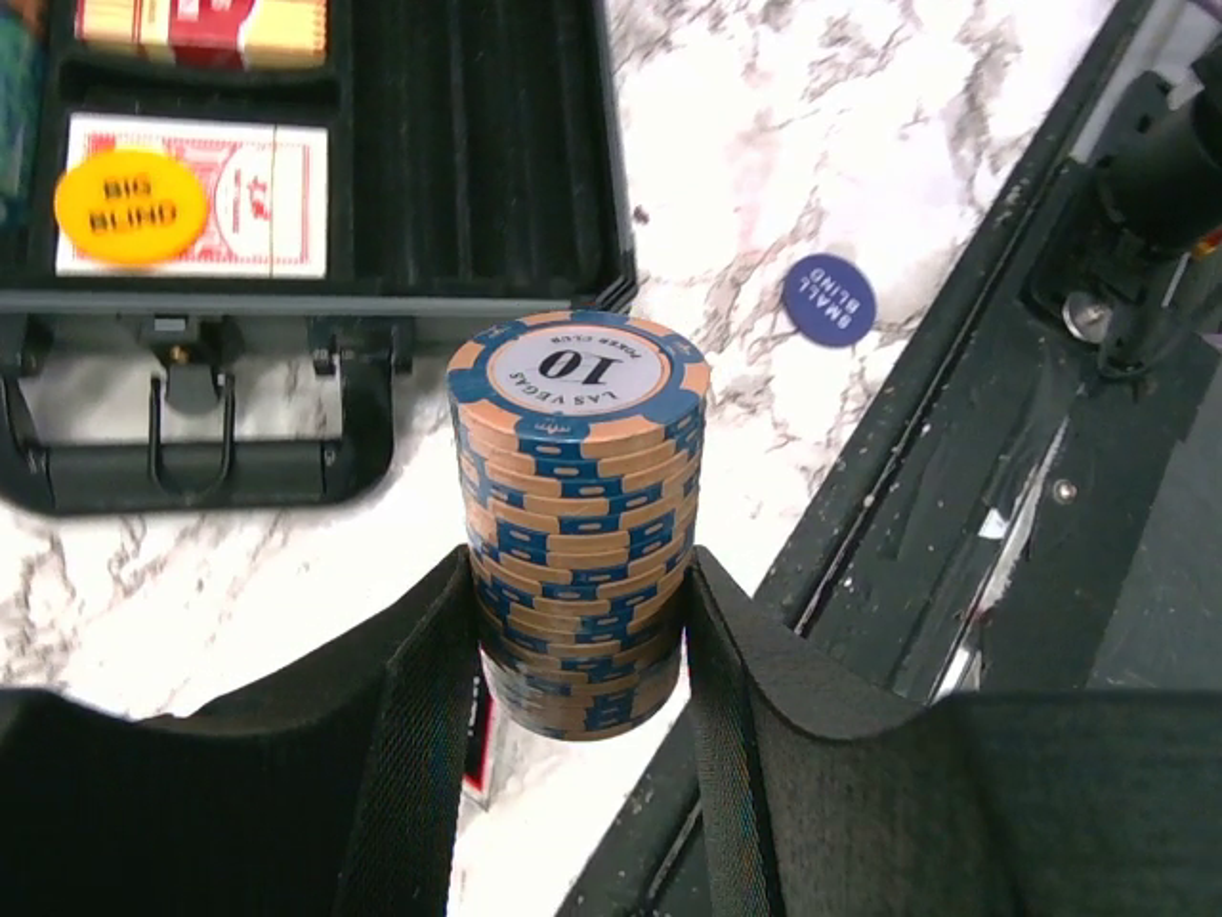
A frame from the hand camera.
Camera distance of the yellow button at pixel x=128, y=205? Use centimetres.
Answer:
About 26.8 centimetres from the camera.
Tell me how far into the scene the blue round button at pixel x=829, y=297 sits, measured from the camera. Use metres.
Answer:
Maybe 0.359 metres.
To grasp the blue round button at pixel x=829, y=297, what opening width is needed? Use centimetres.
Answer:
My estimate is 4.8 centimetres.
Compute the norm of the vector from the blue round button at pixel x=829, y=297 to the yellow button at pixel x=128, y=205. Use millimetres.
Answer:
Best guess: 294 millimetres.
